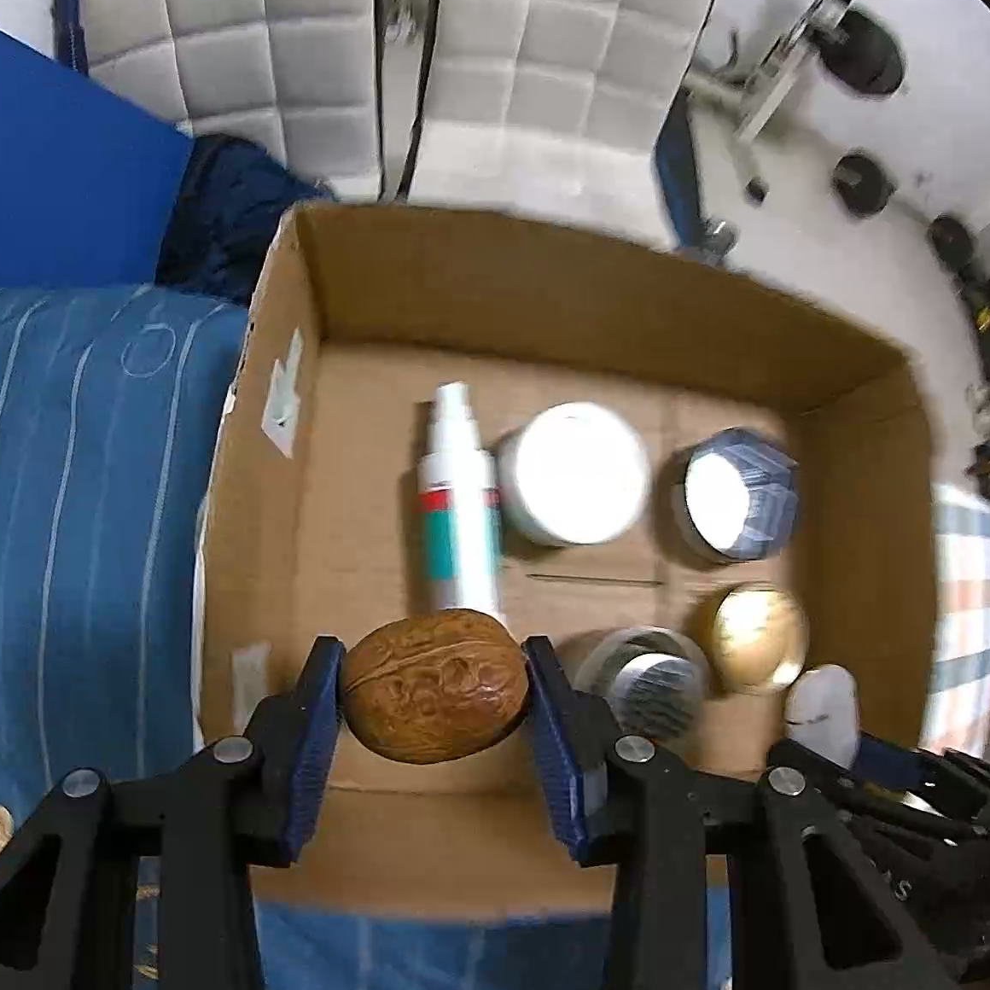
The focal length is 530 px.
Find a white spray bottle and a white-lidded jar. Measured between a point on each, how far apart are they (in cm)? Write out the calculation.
White spray bottle: pixel (457, 504), depth ~ 24.4 cm
White-lidded jar: pixel (573, 474), depth ~ 24.0 cm
Gap across the image ~ 5.6 cm
Depth gap = 24.4 - 24.0 = 0.4 cm
Total distance = sqrt(gap across the image**2 + depth gap**2) = sqrt(5.6**2 + 0.4**2) = 5.6 cm
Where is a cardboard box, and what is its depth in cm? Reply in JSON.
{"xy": [596, 308], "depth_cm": 23.5}
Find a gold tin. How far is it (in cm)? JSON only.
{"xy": [757, 636], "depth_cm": 23.6}
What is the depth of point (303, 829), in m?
0.073
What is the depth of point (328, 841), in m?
0.178
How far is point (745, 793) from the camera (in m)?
0.067
